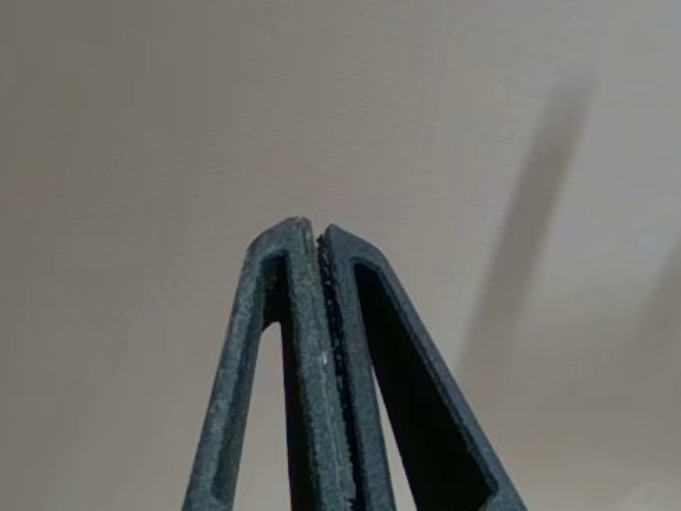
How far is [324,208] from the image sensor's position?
53.1 centimetres

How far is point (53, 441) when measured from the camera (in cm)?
60.6

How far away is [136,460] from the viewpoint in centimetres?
63.6

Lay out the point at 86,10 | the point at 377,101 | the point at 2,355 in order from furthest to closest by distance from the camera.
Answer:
1. the point at 2,355
2. the point at 377,101
3. the point at 86,10

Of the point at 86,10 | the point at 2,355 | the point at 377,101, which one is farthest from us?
the point at 2,355

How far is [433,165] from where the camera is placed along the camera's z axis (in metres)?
0.527

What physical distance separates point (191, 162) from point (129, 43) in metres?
0.077

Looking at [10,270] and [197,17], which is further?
[10,270]

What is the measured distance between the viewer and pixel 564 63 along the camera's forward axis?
1.650ft

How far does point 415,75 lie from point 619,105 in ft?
0.407

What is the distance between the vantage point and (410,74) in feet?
1.592

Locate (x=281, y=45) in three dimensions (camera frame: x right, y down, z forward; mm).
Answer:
(-31, -107, 458)

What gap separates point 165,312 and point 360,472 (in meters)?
0.473

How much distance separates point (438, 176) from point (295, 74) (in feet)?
0.366

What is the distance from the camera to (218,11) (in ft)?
1.444

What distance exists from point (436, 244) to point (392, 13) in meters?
0.159

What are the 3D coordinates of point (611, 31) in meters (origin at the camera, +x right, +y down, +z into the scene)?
(0.140, -0.118, 0.496)

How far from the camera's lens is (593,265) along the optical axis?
605 millimetres

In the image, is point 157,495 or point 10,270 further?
point 157,495

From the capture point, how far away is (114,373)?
57.8cm

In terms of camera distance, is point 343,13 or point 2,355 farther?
point 2,355

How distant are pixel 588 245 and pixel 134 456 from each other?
1.125 feet

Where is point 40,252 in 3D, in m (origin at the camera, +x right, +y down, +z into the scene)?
(-0.175, -0.002, 0.505)
